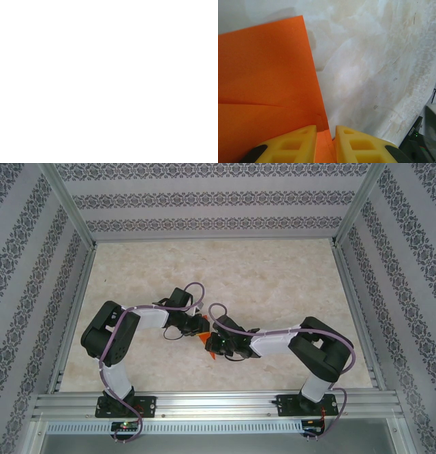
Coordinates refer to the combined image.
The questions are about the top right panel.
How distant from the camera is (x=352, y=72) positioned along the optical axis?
4.19 inches

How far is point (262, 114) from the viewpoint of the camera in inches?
2.51

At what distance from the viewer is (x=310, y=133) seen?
0.247 ft

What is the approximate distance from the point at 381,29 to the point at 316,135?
0.343ft

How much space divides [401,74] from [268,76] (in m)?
0.194

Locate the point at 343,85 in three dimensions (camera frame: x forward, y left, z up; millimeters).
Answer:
(103, -14, -2)

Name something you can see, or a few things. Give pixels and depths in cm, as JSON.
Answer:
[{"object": "paper", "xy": [266, 75], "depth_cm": 6.0}]

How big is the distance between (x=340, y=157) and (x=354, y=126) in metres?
0.068

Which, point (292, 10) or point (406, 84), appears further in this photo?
point (406, 84)

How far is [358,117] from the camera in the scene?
0.447 feet

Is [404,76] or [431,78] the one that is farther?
[431,78]

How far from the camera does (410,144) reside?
0.417 feet

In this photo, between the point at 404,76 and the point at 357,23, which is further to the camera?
the point at 404,76

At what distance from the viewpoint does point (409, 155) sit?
12.6 centimetres

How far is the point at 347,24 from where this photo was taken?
0.088 m

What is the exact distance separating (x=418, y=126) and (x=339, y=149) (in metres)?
0.439

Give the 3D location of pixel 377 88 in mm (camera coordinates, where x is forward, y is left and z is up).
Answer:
(149, -59, -6)

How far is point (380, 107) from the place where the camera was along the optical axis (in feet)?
0.562
